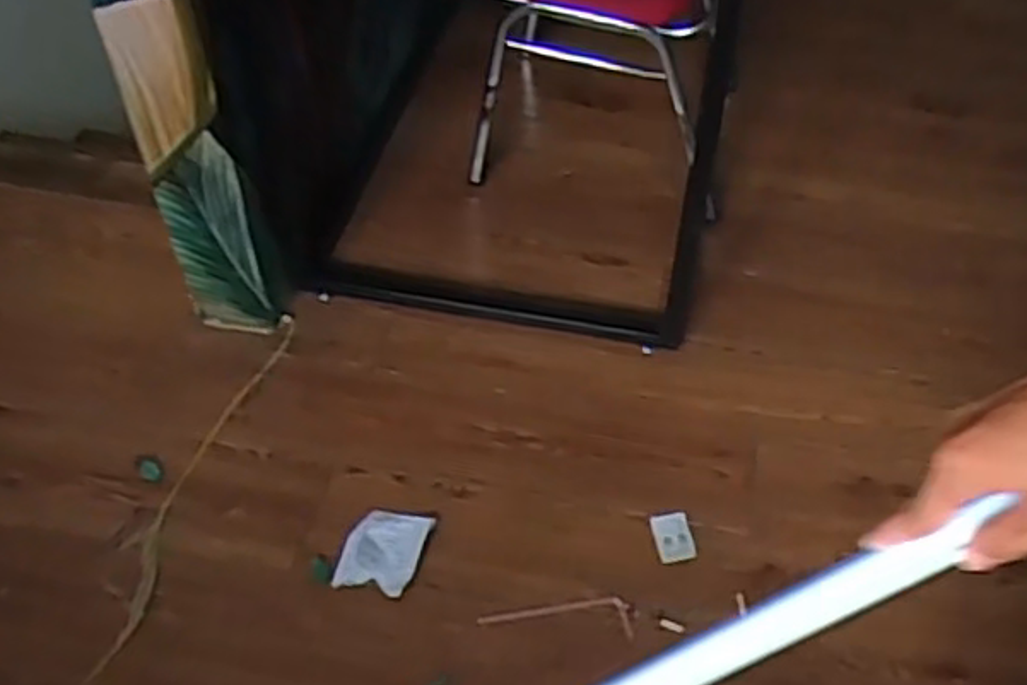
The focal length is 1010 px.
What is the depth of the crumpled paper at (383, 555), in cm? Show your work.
Edges: (421, 515), (387, 598)
True size ≈ 12.3 cm
Size in the image = sqrt((421 - 387)^2 + (598 - 515)^2) = 90 px
Distance = focal length * true size / size in the image = 1010 * 12.3 / 90 = 138.0 cm
